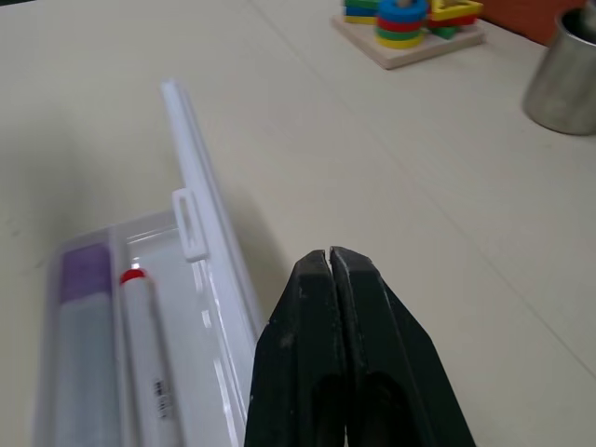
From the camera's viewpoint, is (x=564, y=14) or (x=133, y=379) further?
(x=564, y=14)

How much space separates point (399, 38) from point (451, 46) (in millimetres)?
65

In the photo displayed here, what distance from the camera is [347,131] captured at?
315 millimetres

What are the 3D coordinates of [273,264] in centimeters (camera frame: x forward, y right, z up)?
(22.7, -1.2, -2.5)

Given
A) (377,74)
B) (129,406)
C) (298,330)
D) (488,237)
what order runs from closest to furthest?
(298,330)
(129,406)
(488,237)
(377,74)

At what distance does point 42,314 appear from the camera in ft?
0.698

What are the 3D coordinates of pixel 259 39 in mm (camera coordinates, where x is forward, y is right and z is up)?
(430, -39, 218)

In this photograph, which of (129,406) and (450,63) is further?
(450,63)

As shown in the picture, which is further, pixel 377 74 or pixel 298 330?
pixel 377 74

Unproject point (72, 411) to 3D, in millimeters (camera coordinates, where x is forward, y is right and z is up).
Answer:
(175, -107, -91)

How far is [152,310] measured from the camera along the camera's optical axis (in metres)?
0.205

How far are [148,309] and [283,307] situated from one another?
0.511 feet

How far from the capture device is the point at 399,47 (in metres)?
0.372

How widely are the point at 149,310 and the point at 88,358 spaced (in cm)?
3.8

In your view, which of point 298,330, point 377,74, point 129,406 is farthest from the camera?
point 377,74

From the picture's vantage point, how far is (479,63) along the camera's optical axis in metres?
0.385

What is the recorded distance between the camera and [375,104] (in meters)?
0.343

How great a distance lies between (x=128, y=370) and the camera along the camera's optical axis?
18.6 cm

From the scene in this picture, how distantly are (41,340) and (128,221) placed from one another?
0.088 metres

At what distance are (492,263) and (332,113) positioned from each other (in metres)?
0.186

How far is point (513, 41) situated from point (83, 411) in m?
0.514

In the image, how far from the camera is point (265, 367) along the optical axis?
61mm

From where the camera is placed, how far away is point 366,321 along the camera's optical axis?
0.066 meters
